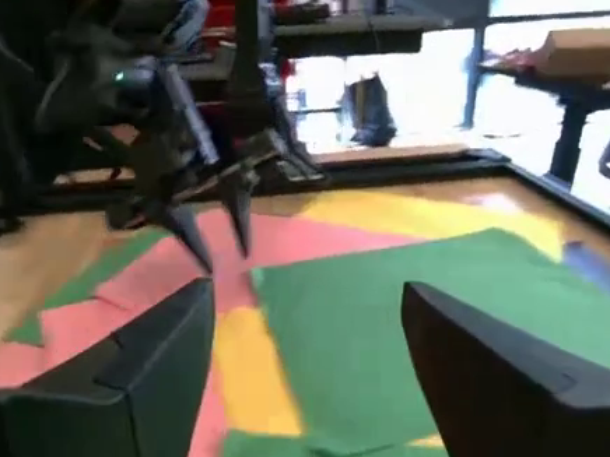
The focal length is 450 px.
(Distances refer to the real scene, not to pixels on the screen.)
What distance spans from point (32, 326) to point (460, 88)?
12.151 feet

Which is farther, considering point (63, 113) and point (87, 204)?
point (87, 204)

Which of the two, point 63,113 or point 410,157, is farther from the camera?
point 410,157

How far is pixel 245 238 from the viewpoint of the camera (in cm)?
43.1

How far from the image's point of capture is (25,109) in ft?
1.925

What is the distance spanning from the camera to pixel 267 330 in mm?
388

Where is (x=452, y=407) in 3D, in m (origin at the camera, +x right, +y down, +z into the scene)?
(0.027, 0.033, 0.085)

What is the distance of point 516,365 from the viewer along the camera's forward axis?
0.068 metres

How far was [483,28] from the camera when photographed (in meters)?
3.452

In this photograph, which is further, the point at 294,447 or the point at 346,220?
the point at 346,220

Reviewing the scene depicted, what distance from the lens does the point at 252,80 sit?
573mm

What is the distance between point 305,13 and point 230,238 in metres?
0.632

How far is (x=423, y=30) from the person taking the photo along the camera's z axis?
0.963 metres

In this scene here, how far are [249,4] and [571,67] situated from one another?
952 mm

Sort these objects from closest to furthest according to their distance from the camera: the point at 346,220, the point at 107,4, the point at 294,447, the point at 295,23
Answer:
the point at 294,447 < the point at 107,4 < the point at 346,220 < the point at 295,23

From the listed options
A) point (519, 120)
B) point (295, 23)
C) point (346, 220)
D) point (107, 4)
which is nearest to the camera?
point (107, 4)

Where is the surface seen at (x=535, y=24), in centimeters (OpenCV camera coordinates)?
(166.0, -148.2, 337.9)

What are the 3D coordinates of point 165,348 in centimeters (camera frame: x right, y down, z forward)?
(-2.1, 1.8, 6.8)

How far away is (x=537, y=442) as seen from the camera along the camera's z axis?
0.208 feet

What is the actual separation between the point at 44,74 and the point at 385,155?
0.531 meters

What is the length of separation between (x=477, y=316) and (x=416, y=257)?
0.416 metres

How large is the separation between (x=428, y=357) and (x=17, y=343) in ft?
1.315

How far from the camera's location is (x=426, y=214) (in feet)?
1.951
